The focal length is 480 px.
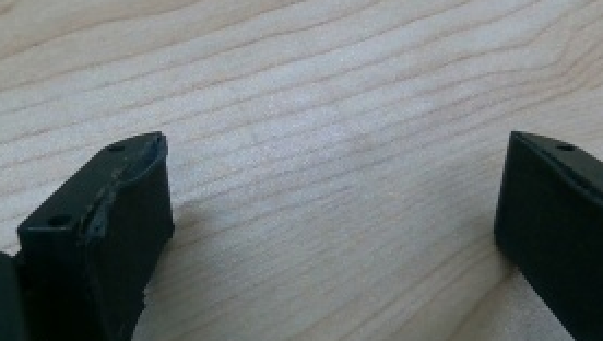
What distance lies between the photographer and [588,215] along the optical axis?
0.070 meters

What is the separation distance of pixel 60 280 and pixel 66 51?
83 millimetres

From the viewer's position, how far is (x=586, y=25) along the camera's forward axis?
0.433ft

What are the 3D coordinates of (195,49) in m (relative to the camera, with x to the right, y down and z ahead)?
(-0.028, -0.032, 0.127)

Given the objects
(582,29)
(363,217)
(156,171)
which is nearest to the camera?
(156,171)

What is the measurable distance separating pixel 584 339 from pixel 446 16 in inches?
3.62

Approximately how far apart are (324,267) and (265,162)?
2.8 cm

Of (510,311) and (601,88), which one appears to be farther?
(601,88)

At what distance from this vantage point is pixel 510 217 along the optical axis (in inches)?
3.52

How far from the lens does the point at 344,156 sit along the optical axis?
11.3 cm

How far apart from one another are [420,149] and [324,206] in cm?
2.8

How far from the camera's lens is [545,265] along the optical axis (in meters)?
0.080

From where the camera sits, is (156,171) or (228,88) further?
(228,88)

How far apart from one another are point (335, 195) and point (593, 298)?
0.180 feet

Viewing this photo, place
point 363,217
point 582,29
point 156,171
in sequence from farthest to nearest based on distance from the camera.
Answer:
point 582,29 > point 363,217 > point 156,171

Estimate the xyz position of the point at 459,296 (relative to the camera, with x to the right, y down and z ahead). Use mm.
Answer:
(33, 27, 99)

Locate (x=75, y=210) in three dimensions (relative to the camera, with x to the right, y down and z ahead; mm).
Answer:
(-31, 6, 65)

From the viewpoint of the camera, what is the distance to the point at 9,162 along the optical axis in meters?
0.112

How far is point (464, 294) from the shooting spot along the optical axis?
0.099m

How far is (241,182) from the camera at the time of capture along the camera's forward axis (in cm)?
11.0

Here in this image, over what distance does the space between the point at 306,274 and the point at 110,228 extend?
0.045 m

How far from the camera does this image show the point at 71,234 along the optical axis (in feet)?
0.202
